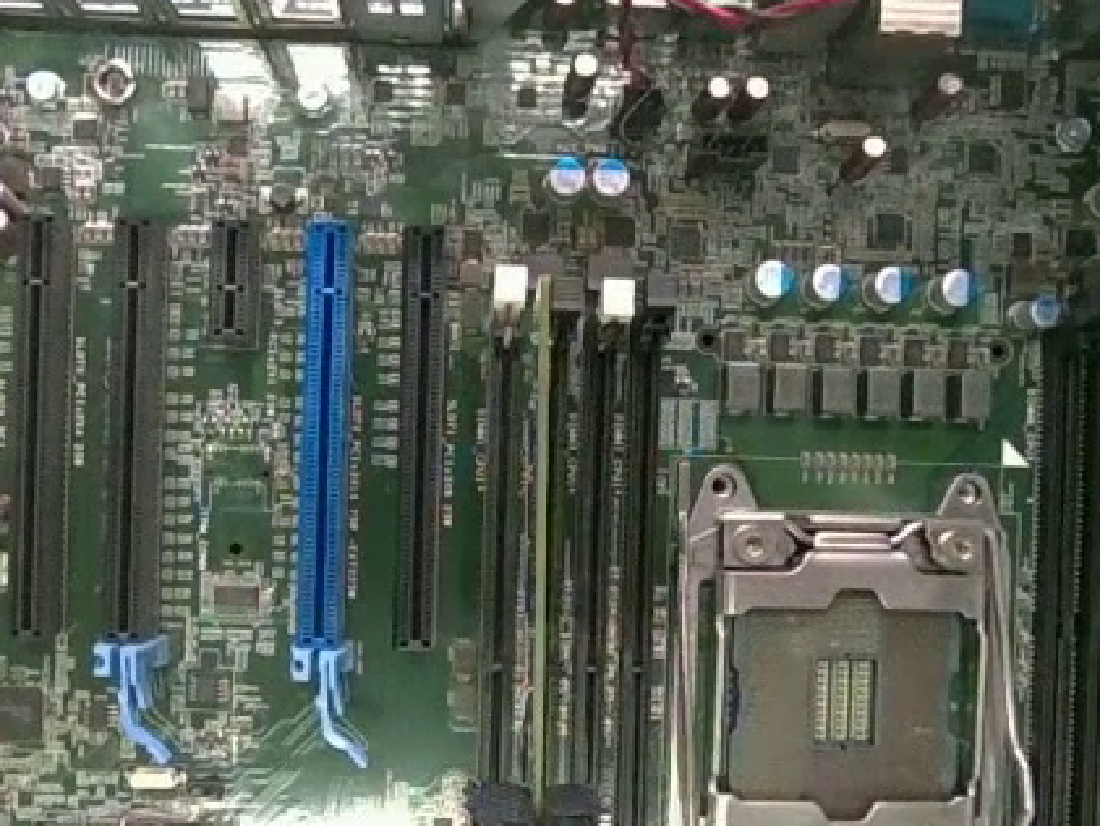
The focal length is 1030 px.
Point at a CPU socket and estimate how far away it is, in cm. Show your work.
Position in the image: (845, 756)
Edge pixels: (676, 689), (1015, 704)
Size in the image = √((1015 - 676)² + (704 - 689)²) = 339 px
Real size ≈ 7.7 cm
Depth = focal length · real size / size in the image = 1030 · 7.7 / 339 = 23.4 cm
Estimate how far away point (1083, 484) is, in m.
0.232
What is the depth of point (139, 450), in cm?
22.0
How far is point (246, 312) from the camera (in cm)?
21.7
